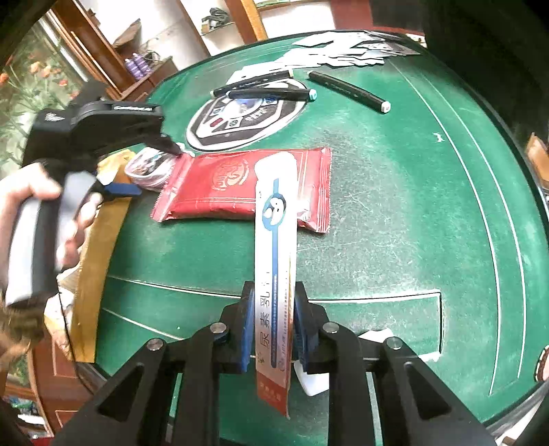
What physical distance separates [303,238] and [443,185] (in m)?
0.146

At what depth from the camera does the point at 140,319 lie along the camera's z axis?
18.0 centimetres

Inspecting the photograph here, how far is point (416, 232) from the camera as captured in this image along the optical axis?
142mm

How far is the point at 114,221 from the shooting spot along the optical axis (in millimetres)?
233

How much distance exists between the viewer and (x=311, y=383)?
0.108 meters

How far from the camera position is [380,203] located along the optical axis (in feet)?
0.528

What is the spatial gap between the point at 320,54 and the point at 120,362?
60.1 centimetres

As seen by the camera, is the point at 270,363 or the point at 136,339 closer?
the point at 270,363

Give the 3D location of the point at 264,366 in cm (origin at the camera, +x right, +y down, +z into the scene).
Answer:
(-0.5, 7.4, 10.0)

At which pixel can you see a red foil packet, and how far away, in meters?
(223, 185), 0.180 meters

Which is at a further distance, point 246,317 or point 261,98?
point 261,98

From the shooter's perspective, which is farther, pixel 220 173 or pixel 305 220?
pixel 220 173

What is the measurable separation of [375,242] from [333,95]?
0.213 metres

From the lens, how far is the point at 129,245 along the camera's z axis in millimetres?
228

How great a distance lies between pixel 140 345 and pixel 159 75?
1.707 m

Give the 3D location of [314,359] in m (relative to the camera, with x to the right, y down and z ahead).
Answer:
(0.015, 0.046, 0.067)

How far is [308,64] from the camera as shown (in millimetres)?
298

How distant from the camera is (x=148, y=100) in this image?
1.641ft
